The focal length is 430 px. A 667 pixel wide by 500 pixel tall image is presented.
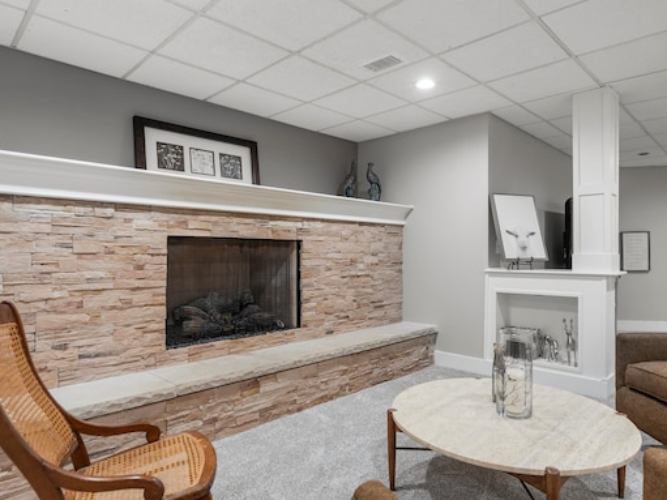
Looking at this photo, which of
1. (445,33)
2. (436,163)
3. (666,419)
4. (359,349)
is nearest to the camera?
(666,419)

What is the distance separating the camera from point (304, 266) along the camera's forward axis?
395cm

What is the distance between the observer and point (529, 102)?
12.2ft

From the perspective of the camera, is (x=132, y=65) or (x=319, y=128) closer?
(x=132, y=65)

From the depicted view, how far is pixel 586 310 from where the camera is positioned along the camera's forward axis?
135 inches

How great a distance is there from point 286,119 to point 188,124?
3.20 ft

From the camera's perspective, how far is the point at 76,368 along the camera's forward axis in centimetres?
266

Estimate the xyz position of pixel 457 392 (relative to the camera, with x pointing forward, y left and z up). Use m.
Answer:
(2.26, -0.66, -0.76)

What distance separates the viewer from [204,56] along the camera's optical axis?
2.93 m

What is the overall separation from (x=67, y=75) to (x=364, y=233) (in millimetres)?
2753

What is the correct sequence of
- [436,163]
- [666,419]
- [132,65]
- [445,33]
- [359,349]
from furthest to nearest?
1. [436,163]
2. [359,349]
3. [132,65]
4. [445,33]
5. [666,419]

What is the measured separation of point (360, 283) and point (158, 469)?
3022mm

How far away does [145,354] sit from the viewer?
295cm

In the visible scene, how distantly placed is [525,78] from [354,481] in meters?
3.00

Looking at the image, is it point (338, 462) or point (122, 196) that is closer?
point (338, 462)

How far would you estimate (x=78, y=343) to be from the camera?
8.77ft

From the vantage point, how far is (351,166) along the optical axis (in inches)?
193

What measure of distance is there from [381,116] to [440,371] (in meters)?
2.55

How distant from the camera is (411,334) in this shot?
4139 millimetres

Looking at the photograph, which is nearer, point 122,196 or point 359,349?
point 122,196

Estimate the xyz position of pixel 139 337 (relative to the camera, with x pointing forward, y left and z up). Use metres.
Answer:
(2.93, 1.29, -0.58)

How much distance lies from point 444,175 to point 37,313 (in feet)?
11.6

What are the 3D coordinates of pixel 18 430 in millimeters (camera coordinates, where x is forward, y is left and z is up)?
(1302, 922, -530)
